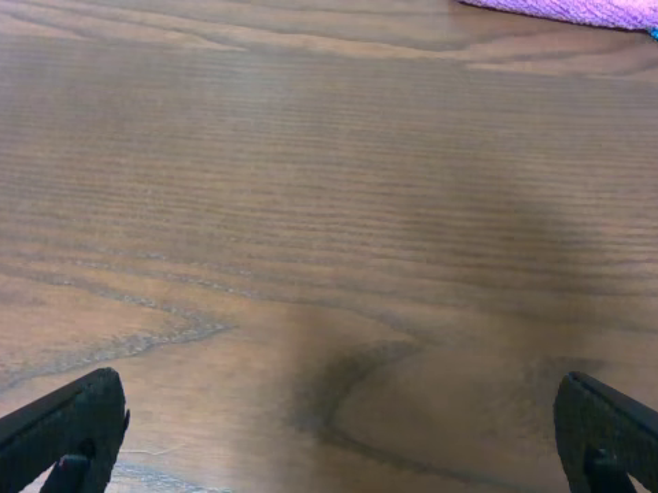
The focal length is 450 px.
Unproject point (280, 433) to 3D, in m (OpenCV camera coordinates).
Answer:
(-0.019, 0.073, 0.173)

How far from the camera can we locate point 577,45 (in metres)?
0.287

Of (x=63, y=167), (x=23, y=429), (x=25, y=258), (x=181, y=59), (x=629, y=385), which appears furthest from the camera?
(x=181, y=59)

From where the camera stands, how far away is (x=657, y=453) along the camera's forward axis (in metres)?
0.066

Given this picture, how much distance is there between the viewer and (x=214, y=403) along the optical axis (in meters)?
0.179

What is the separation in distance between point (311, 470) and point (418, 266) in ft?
0.324

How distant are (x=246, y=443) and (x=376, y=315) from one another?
7.4cm

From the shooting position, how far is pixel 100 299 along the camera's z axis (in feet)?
0.658

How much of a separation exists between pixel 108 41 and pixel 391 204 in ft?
0.705

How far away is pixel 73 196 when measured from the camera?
22.8 cm

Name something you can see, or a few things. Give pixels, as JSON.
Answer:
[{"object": "purple cloth strip", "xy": [586, 10]}]

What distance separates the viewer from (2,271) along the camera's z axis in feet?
0.679

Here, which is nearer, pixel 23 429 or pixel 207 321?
pixel 23 429

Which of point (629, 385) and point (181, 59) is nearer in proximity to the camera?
point (629, 385)

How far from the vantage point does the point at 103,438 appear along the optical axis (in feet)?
0.290

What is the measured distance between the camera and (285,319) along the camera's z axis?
0.643 ft

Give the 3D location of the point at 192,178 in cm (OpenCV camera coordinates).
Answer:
(-7.1, -3.6, 23.3)
